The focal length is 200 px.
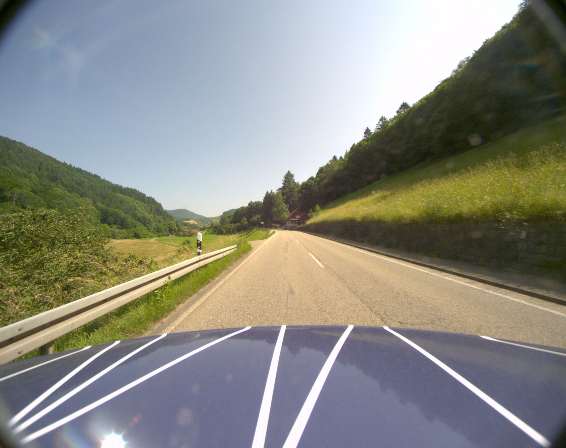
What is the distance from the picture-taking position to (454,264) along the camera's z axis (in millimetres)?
7864

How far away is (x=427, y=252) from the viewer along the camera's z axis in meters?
9.41

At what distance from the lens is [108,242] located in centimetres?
704

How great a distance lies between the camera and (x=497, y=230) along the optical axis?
641 cm

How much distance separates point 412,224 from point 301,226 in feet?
181

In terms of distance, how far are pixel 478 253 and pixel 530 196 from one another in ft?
7.20

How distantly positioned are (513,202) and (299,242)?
1524 cm

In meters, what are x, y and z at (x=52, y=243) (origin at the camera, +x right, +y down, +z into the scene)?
(-5.50, 0.40, 4.71)

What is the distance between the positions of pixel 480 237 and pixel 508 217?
102cm

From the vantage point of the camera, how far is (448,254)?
8.19 meters

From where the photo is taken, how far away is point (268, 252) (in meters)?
12.5

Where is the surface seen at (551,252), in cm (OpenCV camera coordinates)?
(689, 67, 513)

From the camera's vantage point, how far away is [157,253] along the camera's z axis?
6978cm

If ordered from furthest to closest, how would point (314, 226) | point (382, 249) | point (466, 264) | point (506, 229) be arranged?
1. point (314, 226)
2. point (382, 249)
3. point (466, 264)
4. point (506, 229)

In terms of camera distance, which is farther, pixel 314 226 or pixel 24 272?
pixel 314 226

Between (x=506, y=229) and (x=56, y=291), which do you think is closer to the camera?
(x=56, y=291)

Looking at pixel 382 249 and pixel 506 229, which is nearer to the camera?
pixel 506 229

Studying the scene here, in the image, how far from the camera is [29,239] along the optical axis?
4.43 m

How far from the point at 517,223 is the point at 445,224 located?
2.92 metres

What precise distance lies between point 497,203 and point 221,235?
17.0 meters

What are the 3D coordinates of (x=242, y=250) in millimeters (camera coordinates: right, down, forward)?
(-2211, 1298, 10690)

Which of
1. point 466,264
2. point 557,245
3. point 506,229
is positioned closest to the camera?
point 557,245

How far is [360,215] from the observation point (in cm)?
1938
